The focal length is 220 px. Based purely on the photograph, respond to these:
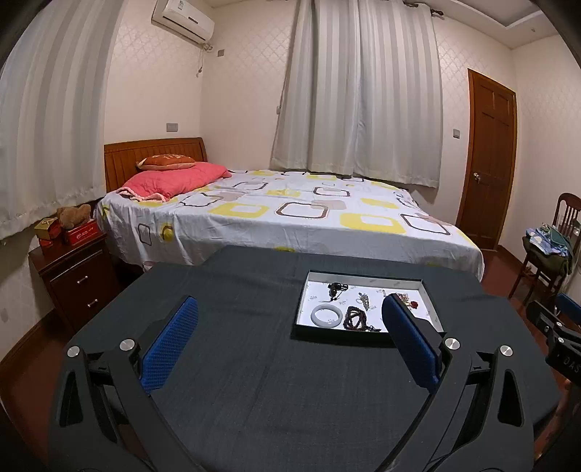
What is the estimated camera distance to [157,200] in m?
1.064

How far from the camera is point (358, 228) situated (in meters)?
0.786

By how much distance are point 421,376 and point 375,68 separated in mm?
2314

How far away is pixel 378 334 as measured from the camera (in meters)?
0.378

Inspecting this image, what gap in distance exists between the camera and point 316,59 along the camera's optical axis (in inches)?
64.26

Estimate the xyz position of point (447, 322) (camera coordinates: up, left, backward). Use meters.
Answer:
(-0.216, -0.386, -0.421)

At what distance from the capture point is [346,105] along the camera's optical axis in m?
1.771

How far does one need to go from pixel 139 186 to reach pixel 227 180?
2.337 ft

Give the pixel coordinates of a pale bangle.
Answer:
(327, 317)

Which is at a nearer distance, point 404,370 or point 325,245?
point 404,370

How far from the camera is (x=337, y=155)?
6.461 feet

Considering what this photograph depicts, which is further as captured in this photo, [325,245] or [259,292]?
[325,245]

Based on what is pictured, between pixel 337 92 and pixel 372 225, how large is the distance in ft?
5.166

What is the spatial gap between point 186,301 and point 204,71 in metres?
2.771

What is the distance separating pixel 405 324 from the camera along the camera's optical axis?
84mm

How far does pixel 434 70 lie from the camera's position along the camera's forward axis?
4.652ft

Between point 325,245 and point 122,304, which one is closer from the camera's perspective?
point 122,304

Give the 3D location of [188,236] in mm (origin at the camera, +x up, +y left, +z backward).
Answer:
(-7, 443, -897)
